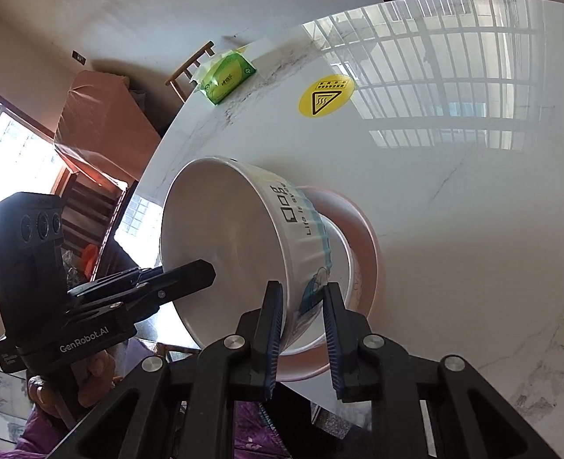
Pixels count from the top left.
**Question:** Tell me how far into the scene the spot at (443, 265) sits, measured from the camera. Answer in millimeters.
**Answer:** Maybe 198 mm.

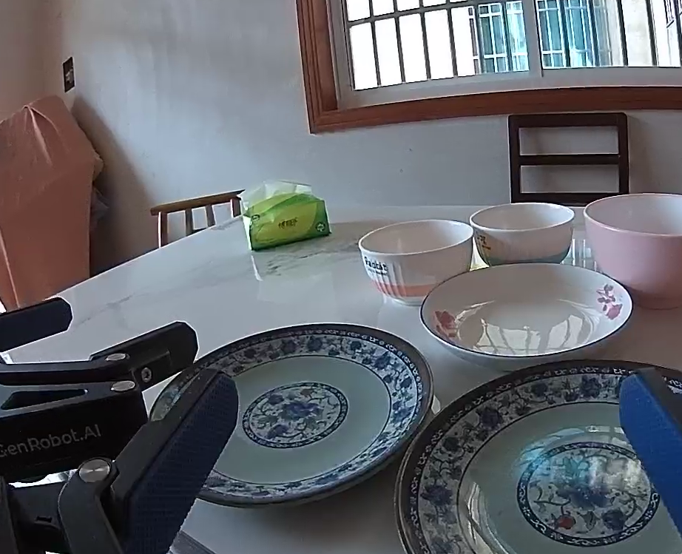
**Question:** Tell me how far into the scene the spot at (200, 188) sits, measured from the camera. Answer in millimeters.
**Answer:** Maybe 1907 mm.

